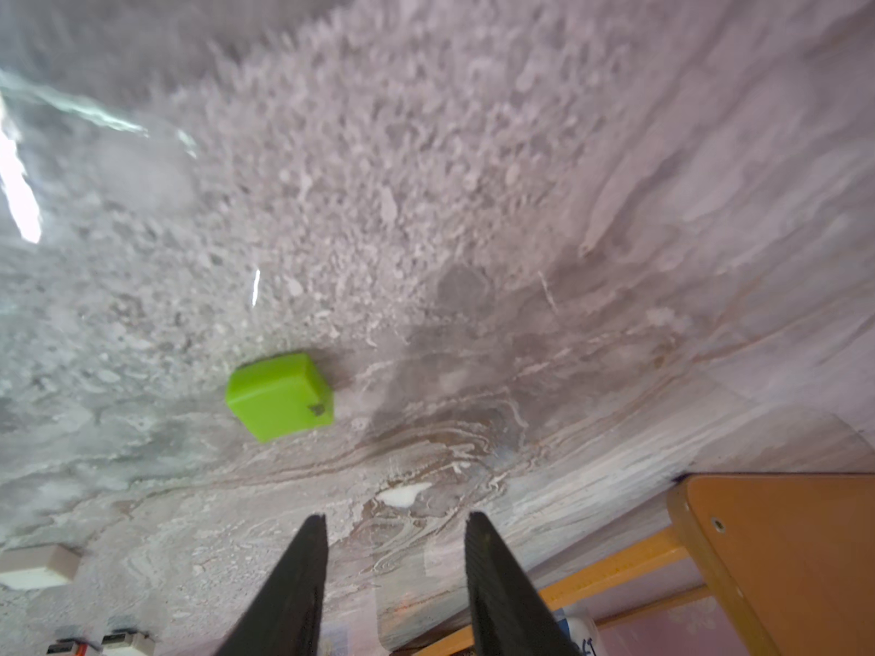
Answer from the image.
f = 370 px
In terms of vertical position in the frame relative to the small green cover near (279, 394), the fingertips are further down.
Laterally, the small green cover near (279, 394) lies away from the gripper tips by 0.025 metres to the left.
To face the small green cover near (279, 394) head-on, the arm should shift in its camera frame up.
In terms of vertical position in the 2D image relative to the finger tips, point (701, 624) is further down.
